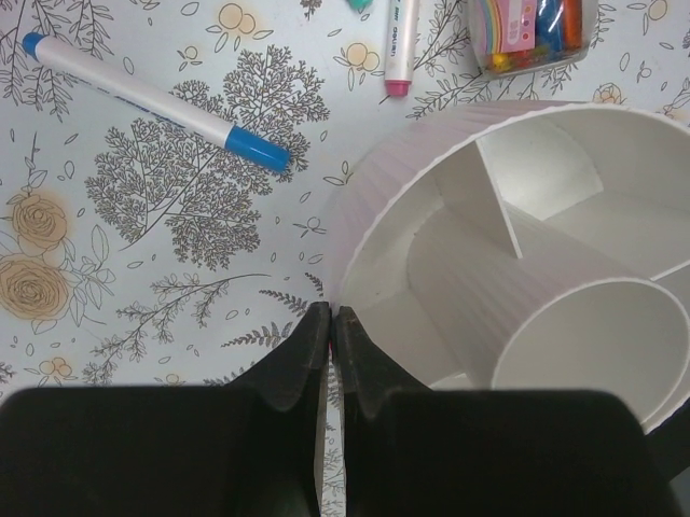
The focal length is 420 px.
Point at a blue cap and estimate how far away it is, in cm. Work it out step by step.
Pixel: (245, 144)
Opposite edges: (227, 136), (286, 164)
Size in the image = √((286 - 227)² + (164 - 136)²) = 65 px
Physical size ≈ 3.1 cm
Distance from the camera = focal length × physical size / size in the image = 420 × 3.1 / 65 = 20.0 cm
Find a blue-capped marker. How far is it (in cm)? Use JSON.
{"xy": [49, 51], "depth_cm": 18.1}
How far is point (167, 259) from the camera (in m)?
0.23
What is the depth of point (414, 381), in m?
0.08
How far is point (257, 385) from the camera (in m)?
0.08
